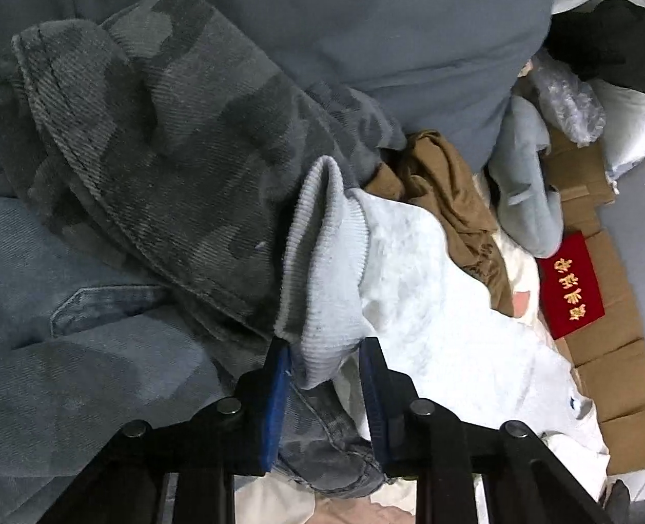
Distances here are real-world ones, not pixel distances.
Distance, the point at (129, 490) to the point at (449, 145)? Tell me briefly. Approximately 30.7 cm.
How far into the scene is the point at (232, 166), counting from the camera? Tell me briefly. Around 10.3 cm.
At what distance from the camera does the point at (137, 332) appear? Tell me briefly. About 15.3 cm.
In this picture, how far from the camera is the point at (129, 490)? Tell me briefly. Depth: 4.5 cm.
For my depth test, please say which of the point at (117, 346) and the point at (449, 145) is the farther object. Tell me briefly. The point at (449, 145) is further away.
